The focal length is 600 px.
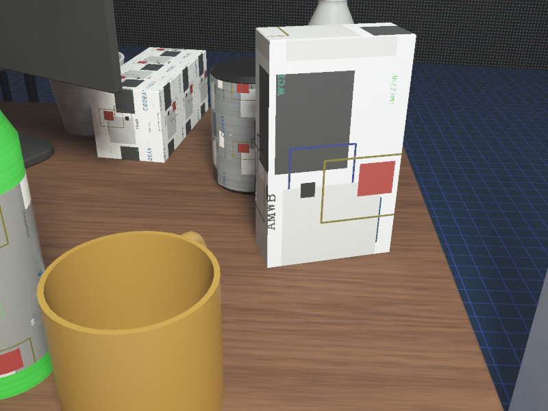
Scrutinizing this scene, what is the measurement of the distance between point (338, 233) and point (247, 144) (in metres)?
0.128

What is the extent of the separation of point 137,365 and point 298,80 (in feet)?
0.672

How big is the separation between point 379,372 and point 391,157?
0.154 m

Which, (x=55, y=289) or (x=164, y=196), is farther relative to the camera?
(x=164, y=196)

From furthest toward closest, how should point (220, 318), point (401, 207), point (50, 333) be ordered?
1. point (401, 207)
2. point (220, 318)
3. point (50, 333)

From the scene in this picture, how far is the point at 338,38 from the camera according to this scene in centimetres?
37.4

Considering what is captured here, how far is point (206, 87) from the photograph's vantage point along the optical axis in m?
0.738

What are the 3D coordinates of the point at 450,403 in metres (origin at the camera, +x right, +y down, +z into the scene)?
(0.097, 0.109, 0.328)

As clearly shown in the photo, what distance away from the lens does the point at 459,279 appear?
151.7 centimetres

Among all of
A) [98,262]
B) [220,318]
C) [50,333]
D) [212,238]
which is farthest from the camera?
[212,238]

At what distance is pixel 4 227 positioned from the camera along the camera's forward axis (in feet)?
0.951

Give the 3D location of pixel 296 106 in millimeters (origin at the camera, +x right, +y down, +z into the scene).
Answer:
(15, -64, 388)

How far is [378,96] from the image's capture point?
40.0 centimetres

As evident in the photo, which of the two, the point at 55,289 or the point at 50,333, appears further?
the point at 55,289

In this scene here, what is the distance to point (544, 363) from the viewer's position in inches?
34.11

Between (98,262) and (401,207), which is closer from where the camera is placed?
(98,262)

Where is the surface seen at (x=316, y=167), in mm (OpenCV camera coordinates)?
(29, -26, 413)

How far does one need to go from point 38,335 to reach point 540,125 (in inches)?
101.26

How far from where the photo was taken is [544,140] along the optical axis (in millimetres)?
2371

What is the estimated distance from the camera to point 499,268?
156.1cm

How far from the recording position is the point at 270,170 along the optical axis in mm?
405

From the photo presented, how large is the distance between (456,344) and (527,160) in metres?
2.013
